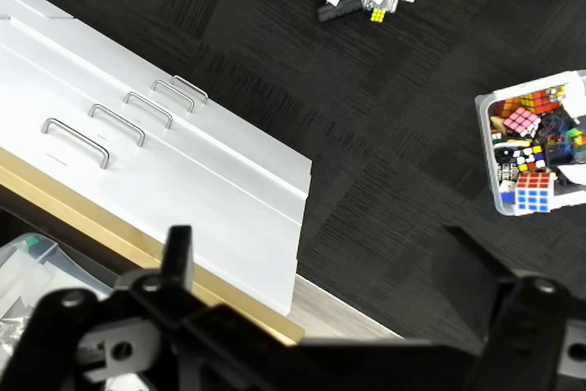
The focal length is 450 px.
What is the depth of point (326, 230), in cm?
145.9
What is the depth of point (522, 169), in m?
1.14
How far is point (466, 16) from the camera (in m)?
1.16
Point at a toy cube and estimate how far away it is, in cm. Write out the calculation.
Position in the image: (536, 182)
Edges: (534, 211), (536, 172)
Size in the image = √((536 − 534)² + (211 − 172)²) = 39 px
Actual size ≈ 9.7 cm
Depth = focal length × actual size ÷ size in the image = 450 × 9.7 ÷ 39 = 111.9 cm
